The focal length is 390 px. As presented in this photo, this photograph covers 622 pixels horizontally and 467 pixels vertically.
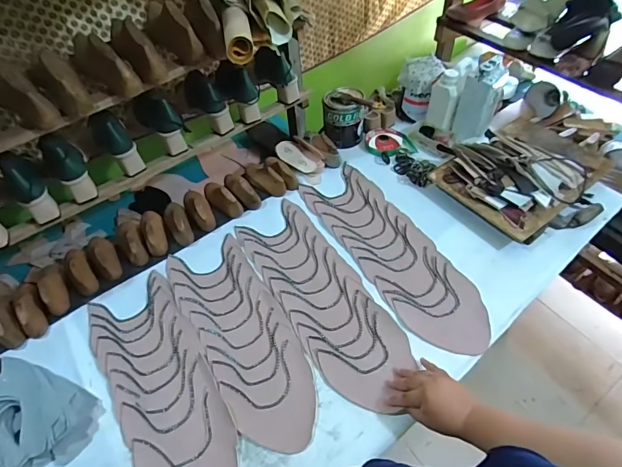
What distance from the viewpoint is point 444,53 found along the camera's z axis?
56.35 inches

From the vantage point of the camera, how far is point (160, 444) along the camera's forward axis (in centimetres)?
63.6

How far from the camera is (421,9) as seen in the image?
1.619 m

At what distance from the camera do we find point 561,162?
2.923ft

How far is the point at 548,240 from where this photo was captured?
0.843m

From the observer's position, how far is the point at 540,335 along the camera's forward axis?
1444 millimetres

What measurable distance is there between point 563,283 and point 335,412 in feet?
4.278

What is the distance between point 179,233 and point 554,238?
830 millimetres

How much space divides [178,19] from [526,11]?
3.109 feet

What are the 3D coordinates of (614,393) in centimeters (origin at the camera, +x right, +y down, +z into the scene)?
(104.0, 54.8, 131.9)

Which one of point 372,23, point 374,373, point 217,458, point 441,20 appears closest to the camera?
point 217,458

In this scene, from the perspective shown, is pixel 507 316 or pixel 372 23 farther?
pixel 372 23

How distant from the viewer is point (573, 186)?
2.849ft

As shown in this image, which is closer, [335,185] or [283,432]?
[283,432]

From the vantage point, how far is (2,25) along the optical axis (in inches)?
33.02

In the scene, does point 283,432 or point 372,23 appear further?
point 372,23

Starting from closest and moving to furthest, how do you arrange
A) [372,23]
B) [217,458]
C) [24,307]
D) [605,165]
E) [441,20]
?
[217,458], [24,307], [605,165], [441,20], [372,23]

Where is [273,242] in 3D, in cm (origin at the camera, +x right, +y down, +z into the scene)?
(-8.6, 2.1, 87.3)

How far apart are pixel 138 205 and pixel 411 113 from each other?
858 millimetres

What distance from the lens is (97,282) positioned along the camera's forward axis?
827 millimetres

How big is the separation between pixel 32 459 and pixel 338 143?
3.006 ft

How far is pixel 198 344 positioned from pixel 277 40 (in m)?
0.616

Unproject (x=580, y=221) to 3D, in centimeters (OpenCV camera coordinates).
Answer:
(58.5, -2.6, 83.7)
